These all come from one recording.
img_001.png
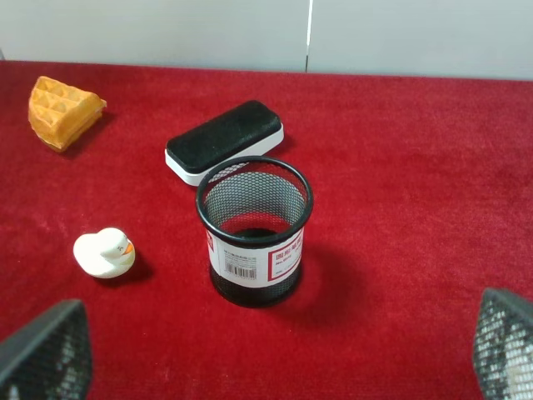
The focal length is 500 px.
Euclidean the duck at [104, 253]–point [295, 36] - 37 centimeters.
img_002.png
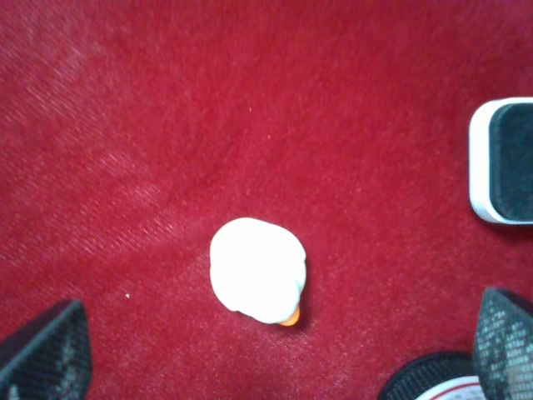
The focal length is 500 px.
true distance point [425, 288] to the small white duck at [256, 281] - 9 centimeters.
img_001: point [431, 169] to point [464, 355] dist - 21 centimeters.
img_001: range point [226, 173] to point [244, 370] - 16 centimeters.
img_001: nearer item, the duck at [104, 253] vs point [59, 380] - Point [59, 380].
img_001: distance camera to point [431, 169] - 54 centimeters.
